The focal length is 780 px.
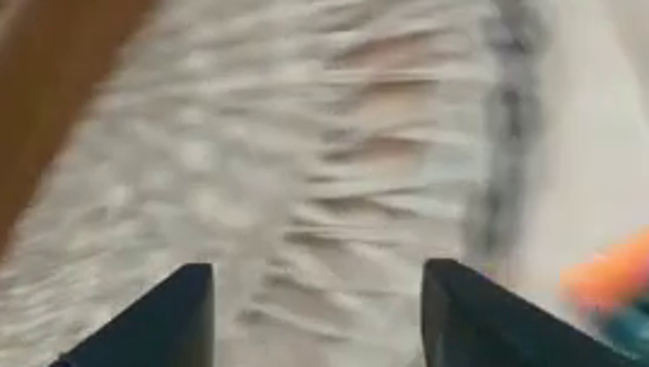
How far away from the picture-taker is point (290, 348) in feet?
0.717

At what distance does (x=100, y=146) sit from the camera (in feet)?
0.927

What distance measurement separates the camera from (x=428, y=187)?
0.222 m

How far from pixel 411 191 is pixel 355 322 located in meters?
0.040

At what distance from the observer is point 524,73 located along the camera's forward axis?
0.227m

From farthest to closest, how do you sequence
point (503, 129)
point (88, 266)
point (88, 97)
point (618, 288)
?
1. point (88, 97)
2. point (88, 266)
3. point (503, 129)
4. point (618, 288)

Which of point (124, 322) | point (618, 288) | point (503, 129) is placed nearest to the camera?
point (124, 322)

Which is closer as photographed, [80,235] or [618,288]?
[618,288]

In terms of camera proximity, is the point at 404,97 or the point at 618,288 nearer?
the point at 618,288

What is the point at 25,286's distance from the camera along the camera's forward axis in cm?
26.9

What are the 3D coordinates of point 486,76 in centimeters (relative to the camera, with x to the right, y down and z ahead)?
(4.6, -3.1, 23.0)

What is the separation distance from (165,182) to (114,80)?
0.186 feet

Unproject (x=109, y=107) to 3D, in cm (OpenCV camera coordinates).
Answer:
(-8.2, -2.9, 29.0)

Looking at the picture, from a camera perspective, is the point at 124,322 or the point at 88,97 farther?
the point at 88,97

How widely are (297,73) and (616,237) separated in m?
0.112

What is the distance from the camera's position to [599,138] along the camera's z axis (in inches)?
8.43

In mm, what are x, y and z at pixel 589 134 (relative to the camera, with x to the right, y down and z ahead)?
(70, -13, 216)

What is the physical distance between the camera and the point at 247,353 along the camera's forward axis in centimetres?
22.4

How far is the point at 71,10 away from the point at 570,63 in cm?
17.0

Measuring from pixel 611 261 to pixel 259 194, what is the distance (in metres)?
0.103

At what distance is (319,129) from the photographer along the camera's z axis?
0.247 m

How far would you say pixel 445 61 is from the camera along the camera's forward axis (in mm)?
237

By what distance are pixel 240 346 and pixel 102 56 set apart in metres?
0.130
